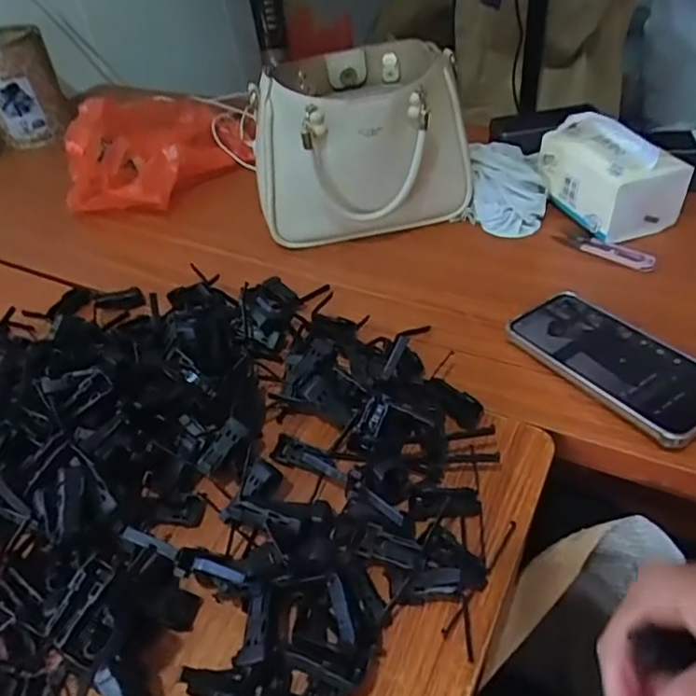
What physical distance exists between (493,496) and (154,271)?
0.45 metres

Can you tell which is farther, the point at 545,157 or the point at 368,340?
the point at 545,157

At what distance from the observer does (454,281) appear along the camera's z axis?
581mm

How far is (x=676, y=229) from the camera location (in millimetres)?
583

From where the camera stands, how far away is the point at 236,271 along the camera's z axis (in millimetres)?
634

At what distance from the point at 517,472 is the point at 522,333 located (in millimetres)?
133

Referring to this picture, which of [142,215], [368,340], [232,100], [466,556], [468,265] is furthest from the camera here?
[232,100]

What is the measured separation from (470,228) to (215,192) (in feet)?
1.10

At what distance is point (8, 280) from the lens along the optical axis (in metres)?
0.65

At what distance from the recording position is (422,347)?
20.33 inches

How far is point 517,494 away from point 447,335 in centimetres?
17.0

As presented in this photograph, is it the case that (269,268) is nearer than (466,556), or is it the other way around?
(466,556)

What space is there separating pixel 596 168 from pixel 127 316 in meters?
0.49

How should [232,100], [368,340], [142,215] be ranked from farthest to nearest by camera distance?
[232,100]
[142,215]
[368,340]

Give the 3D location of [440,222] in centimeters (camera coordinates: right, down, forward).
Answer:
(10.4, -14.1, 64.8)

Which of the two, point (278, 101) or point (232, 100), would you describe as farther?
point (232, 100)

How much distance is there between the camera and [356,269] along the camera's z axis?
1.988ft

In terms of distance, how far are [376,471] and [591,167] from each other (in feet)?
1.28

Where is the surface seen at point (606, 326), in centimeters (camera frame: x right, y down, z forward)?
(21.8, -1.8, 48.8)

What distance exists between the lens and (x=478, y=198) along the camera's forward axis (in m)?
0.64

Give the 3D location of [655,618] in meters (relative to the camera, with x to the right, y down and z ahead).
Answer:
(0.134, 0.117, 0.252)

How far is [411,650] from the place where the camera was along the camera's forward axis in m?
0.34

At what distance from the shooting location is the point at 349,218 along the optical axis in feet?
1.98
